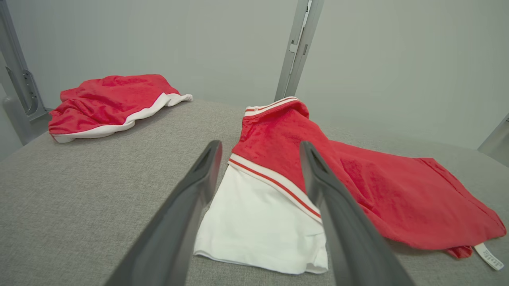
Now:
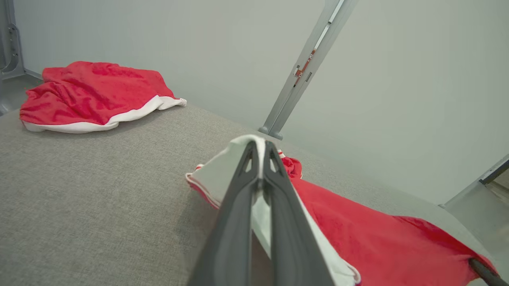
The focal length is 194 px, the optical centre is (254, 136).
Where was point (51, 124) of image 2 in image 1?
[77, 132]
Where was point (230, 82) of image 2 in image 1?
[230, 74]
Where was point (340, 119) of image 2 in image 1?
[347, 85]
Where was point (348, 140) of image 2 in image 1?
[361, 104]
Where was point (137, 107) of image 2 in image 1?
[148, 106]
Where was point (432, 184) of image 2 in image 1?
[459, 131]
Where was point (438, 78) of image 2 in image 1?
[439, 17]
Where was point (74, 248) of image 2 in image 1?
[116, 223]
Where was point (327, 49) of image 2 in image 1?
[317, 17]
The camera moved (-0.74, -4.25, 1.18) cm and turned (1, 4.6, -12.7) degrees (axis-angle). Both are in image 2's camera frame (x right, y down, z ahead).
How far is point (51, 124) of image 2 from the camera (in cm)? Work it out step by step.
In image 1: (77, 132)
Lens distortion: too large to triangulate
Depth: about 22.3 cm
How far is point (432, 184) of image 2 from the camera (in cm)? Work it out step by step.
In image 1: (459, 131)
Lens distortion: too large to triangulate
Depth: about 88.9 cm
